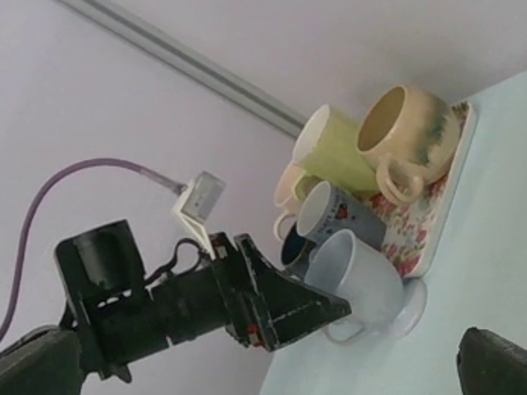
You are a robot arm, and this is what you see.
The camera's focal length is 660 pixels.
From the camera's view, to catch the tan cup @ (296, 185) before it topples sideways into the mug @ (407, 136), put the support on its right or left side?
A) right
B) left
A
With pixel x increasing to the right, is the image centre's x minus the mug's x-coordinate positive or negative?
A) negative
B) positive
A
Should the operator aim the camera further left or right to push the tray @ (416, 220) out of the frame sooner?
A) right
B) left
B
